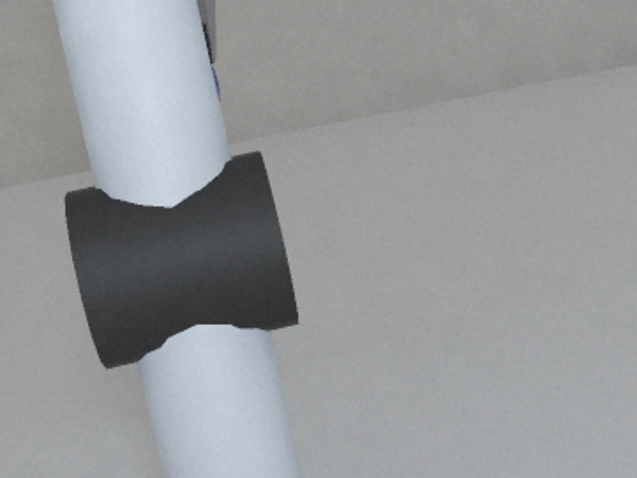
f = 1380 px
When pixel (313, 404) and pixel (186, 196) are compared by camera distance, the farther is pixel (313, 404).
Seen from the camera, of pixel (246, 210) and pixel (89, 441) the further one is pixel (89, 441).
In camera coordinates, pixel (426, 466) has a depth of 80.6 cm.
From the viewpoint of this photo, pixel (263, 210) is 61.0 cm away.
